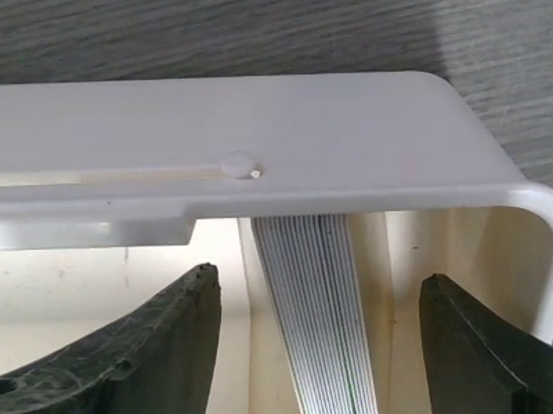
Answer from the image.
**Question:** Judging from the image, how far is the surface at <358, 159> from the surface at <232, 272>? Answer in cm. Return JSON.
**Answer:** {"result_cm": 8.8}

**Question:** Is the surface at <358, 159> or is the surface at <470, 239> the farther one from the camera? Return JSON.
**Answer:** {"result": "surface at <470, 239>"}

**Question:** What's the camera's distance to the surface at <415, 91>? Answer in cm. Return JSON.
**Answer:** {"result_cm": 13.4}

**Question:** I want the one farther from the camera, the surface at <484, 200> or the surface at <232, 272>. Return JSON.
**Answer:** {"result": "surface at <232, 272>"}

